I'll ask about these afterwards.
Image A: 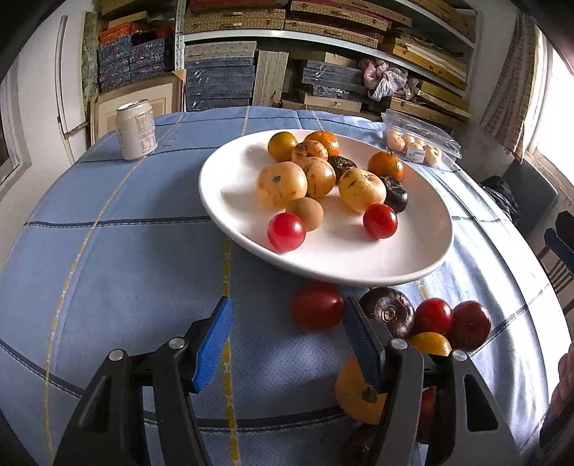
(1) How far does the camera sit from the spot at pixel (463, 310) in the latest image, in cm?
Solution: 11.7
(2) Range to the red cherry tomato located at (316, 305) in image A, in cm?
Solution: 11.8
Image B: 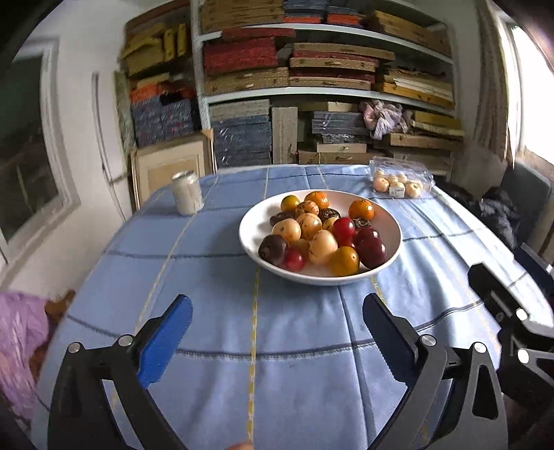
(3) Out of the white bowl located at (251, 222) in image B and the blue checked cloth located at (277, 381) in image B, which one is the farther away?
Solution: white bowl
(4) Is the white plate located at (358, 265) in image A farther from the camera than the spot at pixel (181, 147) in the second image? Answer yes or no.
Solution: No.
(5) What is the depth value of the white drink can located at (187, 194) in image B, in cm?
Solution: 42.4
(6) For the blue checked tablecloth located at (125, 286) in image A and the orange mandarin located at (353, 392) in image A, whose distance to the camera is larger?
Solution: blue checked tablecloth
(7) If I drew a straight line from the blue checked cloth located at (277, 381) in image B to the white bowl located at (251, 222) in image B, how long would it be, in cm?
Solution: 25.3
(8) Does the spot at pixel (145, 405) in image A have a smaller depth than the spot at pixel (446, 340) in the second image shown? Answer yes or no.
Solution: Yes.
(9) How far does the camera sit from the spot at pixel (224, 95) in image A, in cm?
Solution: 99.5
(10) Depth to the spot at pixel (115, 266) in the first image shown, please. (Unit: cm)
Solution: 14.3
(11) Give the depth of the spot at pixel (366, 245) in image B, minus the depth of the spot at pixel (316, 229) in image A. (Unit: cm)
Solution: 6.4
